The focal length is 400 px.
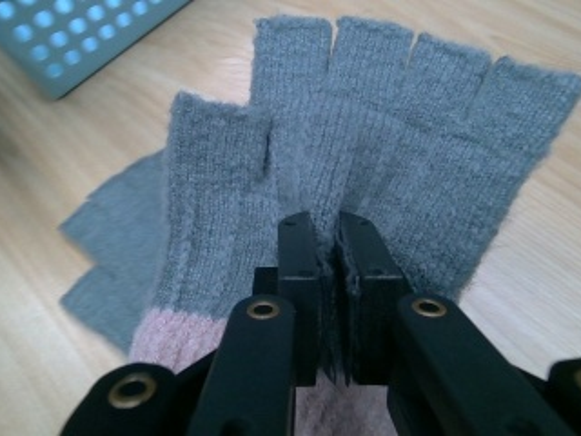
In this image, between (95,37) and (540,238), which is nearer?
(540,238)

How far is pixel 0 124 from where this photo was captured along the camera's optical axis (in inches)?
10.96

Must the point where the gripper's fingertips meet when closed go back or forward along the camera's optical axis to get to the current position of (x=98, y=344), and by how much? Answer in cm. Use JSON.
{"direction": "forward", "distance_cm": 10.0}

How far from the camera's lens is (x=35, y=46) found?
0.247 metres

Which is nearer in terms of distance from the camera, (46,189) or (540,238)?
(540,238)

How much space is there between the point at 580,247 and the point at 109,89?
31.6 cm

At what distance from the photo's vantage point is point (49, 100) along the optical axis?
0.284 meters

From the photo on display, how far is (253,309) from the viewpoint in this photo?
0.069m

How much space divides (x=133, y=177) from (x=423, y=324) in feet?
0.743

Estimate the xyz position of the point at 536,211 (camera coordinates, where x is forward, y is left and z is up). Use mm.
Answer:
(224, -140, 4)

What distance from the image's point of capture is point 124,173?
253mm

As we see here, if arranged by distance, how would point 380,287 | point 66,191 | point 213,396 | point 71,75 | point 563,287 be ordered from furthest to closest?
point 71,75
point 66,191
point 563,287
point 380,287
point 213,396

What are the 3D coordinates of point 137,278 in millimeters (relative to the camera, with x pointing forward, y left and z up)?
(221, 86, -34)

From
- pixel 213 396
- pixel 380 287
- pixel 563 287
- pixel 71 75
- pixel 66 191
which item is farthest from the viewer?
pixel 71 75

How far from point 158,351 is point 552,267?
0.203 m

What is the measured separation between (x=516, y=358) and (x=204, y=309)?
0.155 meters

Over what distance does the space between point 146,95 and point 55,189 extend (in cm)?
8.9

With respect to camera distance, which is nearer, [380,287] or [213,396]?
[213,396]

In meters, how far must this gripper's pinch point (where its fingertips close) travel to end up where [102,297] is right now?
0.159

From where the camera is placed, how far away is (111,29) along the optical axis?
0.277 metres

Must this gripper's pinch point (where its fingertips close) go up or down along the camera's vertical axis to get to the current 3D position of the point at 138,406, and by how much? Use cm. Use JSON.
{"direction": "down", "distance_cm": 1.9}

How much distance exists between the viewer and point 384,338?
75 mm

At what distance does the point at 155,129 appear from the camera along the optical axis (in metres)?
0.266

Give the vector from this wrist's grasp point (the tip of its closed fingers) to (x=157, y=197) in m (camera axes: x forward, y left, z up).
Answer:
(0.130, 0.091, 0.019)

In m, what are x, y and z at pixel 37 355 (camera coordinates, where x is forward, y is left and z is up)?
(0.213, 0.138, -0.075)

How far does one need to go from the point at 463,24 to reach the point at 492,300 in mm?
201

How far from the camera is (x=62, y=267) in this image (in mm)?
232
